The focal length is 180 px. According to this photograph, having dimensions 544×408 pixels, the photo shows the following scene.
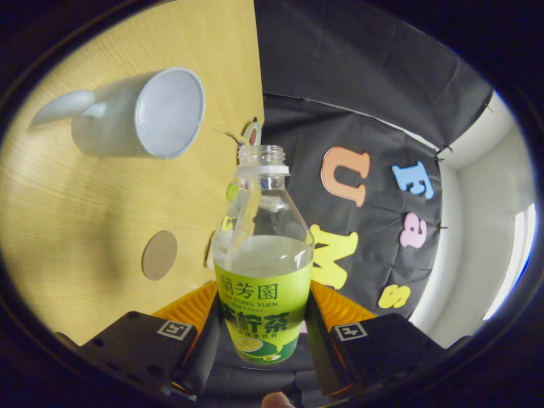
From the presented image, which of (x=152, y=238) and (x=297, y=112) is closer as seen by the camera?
(x=152, y=238)

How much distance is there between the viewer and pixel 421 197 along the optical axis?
886 mm

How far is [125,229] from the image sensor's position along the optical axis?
0.199 metres

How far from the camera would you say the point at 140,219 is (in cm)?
23.5

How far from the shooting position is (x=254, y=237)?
0.293ft

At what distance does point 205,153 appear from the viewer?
0.424 meters

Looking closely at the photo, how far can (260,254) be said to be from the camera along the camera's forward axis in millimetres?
86

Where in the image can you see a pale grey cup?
[140,117]

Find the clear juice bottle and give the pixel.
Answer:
(264,249)

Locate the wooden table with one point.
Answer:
[86, 226]

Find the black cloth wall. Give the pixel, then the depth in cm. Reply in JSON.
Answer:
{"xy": [353, 85], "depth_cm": 67.4}

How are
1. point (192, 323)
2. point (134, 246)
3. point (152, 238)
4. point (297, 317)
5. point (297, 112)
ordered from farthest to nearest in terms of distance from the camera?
point (297, 112) > point (152, 238) > point (134, 246) > point (297, 317) > point (192, 323)

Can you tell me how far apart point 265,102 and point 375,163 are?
27.98 inches

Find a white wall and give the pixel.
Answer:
(483, 238)

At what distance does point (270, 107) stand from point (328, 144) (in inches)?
14.86

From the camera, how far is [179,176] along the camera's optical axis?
33.4cm

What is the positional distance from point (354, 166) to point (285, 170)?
891 mm

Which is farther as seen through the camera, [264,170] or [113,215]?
[113,215]

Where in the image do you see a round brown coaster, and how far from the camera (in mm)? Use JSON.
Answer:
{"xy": [158, 254], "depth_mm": 300}

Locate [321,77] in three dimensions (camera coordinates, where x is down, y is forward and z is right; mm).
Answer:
(-735, 673, 253)

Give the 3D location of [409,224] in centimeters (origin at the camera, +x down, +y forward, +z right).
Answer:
(13.7, 85.9, 83.5)

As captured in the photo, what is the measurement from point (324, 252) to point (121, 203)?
2.712 feet

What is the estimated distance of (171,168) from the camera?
0.298 metres
